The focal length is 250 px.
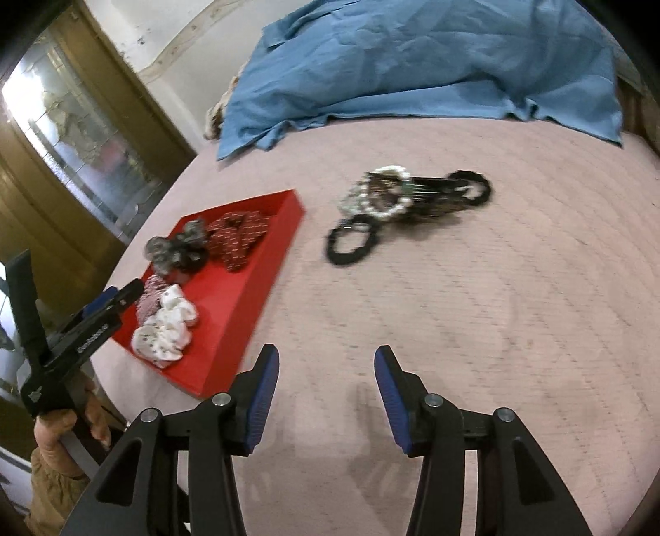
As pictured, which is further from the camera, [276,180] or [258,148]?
[258,148]

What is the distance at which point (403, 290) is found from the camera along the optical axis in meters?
0.192

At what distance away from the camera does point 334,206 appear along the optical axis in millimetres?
283

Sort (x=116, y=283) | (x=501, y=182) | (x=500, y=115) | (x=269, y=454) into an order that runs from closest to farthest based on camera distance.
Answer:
(x=269, y=454)
(x=501, y=182)
(x=500, y=115)
(x=116, y=283)

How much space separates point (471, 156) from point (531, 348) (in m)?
0.242

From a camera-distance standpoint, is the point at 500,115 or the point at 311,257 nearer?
the point at 311,257

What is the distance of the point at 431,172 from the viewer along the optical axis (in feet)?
0.843

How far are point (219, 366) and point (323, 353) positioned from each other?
0.083 metres

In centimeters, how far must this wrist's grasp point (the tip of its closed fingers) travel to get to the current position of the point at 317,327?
7.2

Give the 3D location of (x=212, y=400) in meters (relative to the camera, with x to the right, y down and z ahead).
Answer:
(-0.039, 0.040, 0.074)

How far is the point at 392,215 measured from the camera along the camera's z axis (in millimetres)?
215

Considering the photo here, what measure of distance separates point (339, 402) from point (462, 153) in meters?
0.313

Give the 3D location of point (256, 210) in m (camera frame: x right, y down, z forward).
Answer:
(-0.090, -0.095, 0.310)

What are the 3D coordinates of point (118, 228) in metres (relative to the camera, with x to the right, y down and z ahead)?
(-0.890, -0.240, 0.791)

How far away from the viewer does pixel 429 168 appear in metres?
0.263

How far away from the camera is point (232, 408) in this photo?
0.072 meters

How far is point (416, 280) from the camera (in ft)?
0.633

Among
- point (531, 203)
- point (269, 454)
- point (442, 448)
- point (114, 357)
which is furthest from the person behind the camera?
point (114, 357)

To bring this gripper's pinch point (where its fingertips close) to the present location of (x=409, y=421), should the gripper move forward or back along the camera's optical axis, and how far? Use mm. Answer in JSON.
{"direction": "back", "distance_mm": 63}

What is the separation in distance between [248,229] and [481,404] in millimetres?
281

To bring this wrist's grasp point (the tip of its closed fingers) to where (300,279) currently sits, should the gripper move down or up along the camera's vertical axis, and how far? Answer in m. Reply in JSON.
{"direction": "up", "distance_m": 0.041}

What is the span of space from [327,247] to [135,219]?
3.529 ft

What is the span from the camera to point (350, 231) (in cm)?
25.0

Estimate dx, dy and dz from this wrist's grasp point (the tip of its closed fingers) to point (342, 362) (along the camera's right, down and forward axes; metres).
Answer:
(0.011, 0.020, 0.047)

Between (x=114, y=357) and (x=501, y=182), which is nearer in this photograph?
(x=501, y=182)

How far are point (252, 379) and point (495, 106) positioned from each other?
514 millimetres

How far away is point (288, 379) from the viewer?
0.597ft
